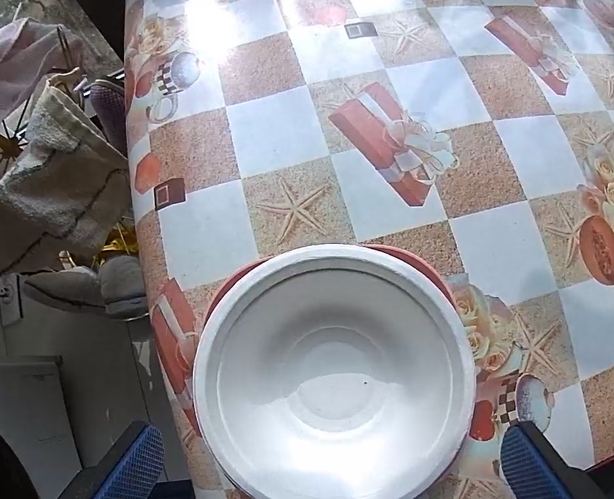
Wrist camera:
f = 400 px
distance to point 8,458 minus distance to point 384,205 (centimetres) = 22.1
point 239,50 camera range (centimetres) = 29.6
larger camera distance point 386,347 or point 135,261 = point 135,261
point 581,287 depth from viewpoint (centimetres) = 22.7
viewer distance to point 559,329 (centimetres) = 22.1
point 581,287 distance from point 239,50 (centimetres) = 30.9
